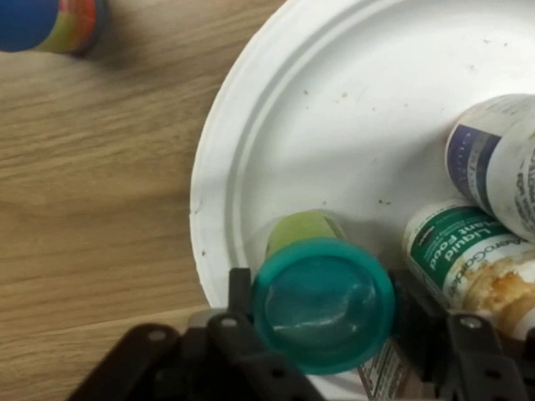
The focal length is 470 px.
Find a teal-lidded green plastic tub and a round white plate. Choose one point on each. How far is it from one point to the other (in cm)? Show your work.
Teal-lidded green plastic tub: at (323, 306), depth ≈ 17.1 cm
Round white plate: at (355, 128), depth ≈ 20.1 cm
Gap across the image ≈ 7.4 cm
Depth gap = 20.1 - 17.1 = 3.0 cm
Straight-line distance = sqrt(gap across the image^2 + depth gap^2) = sqrt(7.4^2 + 3.0^2) = 8.0 cm
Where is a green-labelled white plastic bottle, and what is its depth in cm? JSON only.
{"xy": [508, 275], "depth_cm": 14.0}
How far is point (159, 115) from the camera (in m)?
0.204
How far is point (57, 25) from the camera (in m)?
0.148
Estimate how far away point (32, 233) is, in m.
0.226
